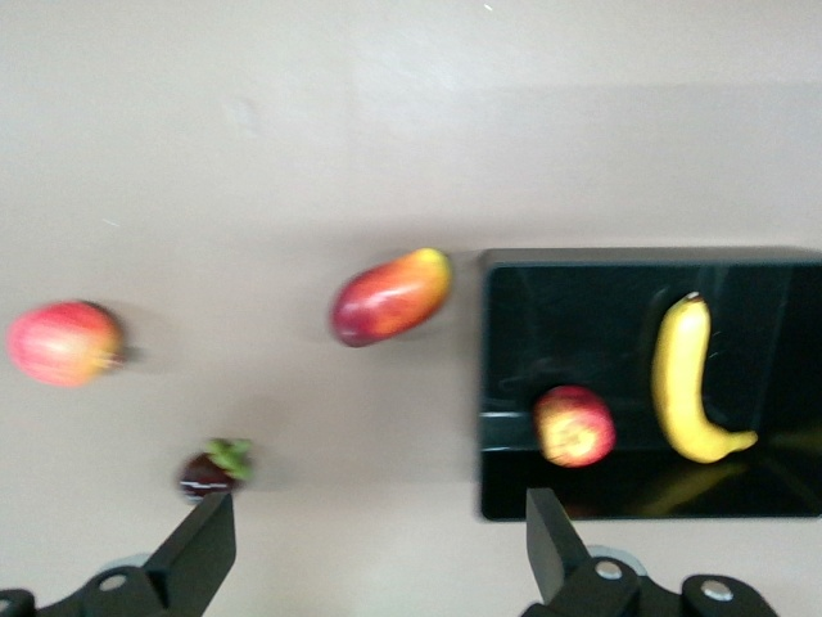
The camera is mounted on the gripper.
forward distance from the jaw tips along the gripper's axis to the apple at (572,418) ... 29.1 cm
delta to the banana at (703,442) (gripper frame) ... right: 29.8 cm / down: 9.5 cm / forward: 32.2 cm
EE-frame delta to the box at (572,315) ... right: 16.4 cm / up: 3.2 cm / forward: 33.0 cm
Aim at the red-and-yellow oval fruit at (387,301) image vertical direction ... up
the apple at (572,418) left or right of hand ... right
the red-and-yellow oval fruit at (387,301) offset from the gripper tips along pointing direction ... 26.7 cm
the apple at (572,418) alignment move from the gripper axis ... right: 15.5 cm / down: 6.0 cm
